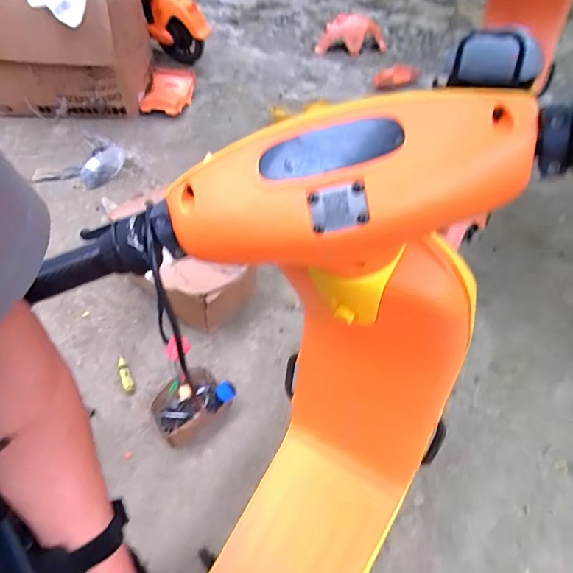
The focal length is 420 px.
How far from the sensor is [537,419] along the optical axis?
1281mm

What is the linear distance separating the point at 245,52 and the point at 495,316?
6.866 ft

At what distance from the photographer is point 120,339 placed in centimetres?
138.8

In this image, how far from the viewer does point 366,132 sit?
0.33 metres

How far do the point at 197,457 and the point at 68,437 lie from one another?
943 millimetres

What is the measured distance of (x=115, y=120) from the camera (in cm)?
208.7

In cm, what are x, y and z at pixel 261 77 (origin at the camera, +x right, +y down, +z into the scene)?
(-14.2, -119.8, 241.6)

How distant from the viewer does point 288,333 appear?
1.40 meters

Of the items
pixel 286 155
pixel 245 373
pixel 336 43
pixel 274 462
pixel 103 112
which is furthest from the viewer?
pixel 336 43

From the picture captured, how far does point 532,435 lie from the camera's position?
4.102ft

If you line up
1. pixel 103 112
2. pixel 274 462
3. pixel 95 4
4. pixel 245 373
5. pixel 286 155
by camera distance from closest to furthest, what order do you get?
pixel 286 155
pixel 274 462
pixel 245 373
pixel 95 4
pixel 103 112

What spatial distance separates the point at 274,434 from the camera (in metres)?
1.20

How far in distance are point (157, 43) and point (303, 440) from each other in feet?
8.21

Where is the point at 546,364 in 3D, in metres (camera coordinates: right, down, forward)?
(0.864, 0.259, 1.391)

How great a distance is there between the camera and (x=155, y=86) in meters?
2.28

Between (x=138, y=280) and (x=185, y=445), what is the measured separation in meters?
0.59

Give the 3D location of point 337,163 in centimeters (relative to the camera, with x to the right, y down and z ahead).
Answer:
(4.2, -10.0, 34.2)

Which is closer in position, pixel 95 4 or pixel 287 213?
pixel 287 213

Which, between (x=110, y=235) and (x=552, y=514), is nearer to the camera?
(x=110, y=235)

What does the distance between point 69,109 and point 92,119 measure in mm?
119

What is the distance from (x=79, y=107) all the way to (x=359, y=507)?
7.068ft

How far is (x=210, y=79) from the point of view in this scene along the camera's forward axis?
2371mm

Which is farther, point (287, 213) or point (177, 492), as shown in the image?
point (177, 492)
